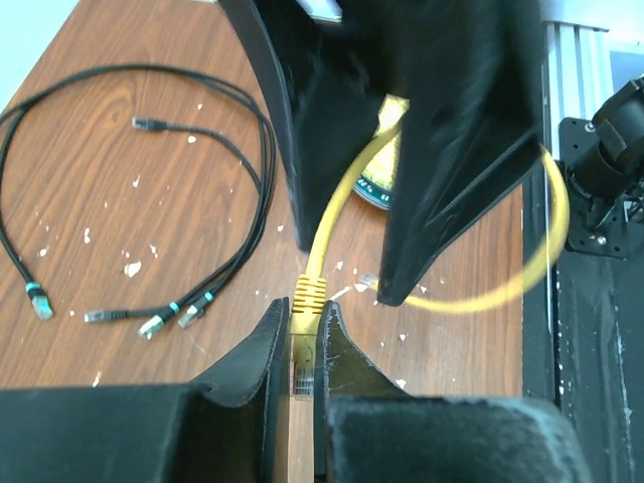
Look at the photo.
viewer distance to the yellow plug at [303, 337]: 14 centimeters
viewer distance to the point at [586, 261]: 45 centimeters
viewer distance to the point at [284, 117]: 14 centimeters
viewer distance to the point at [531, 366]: 41 centimeters
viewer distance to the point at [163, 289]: 43 centimeters
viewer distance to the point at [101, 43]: 58 centimeters
